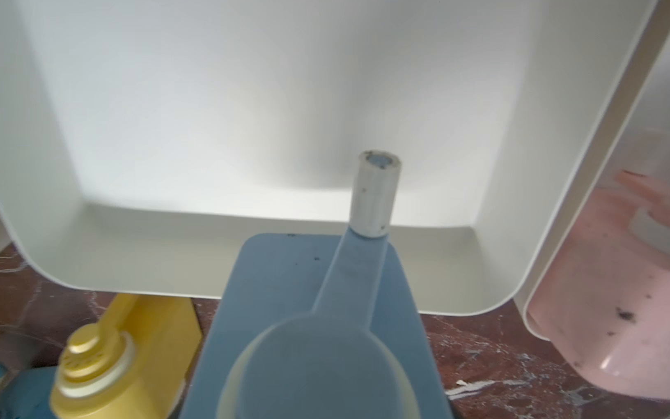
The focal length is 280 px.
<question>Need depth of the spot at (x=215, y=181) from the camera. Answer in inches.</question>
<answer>6.5</answer>
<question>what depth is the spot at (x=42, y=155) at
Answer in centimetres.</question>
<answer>13.4</answer>
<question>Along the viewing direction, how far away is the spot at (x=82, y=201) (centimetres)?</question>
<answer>16.0</answer>
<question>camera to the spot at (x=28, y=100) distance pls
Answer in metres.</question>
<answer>0.124</answer>
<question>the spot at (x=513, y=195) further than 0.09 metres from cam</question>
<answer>Yes</answer>
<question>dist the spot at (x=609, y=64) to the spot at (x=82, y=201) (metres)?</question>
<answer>0.266</answer>
